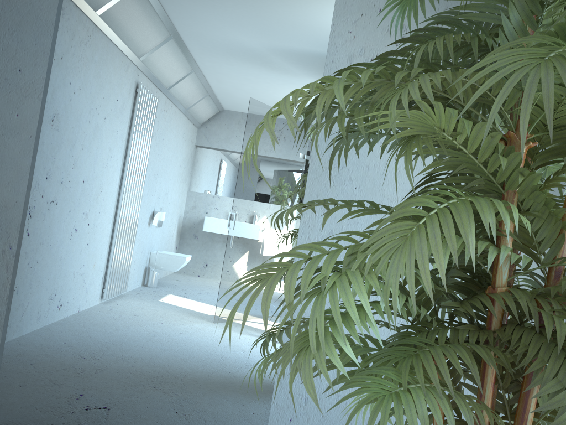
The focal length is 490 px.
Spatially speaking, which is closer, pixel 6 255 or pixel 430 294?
pixel 430 294

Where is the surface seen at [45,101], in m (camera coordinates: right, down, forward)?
(-0.96, -0.45, 1.98)

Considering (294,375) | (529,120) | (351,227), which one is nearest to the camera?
(529,120)

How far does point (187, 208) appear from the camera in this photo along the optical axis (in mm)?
1958

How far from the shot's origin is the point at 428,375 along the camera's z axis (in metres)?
0.76

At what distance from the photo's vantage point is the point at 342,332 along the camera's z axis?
61 cm

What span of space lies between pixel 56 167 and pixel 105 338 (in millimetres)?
713

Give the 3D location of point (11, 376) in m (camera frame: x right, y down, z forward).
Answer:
(-1.08, 0.65, 1.96)

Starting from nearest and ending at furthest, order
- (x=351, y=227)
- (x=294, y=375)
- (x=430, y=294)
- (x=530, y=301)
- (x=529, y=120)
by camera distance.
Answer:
(x=430, y=294)
(x=530, y=301)
(x=529, y=120)
(x=294, y=375)
(x=351, y=227)

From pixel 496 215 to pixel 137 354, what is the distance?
1.55 m

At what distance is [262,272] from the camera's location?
747mm

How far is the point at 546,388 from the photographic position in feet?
2.13

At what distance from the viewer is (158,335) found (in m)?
1.95

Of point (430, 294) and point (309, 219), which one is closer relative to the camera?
point (430, 294)

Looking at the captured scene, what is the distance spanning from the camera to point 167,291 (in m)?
1.95

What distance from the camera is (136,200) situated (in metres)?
1.96

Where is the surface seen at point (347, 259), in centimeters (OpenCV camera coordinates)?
(10, 7, 73)

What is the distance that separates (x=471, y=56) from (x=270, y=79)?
0.97 meters

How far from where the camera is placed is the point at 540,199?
79 centimetres

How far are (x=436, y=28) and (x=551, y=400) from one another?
2.40 feet

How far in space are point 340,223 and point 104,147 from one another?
3.25 feet

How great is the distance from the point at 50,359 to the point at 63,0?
1.44m

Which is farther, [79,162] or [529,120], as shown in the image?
[79,162]
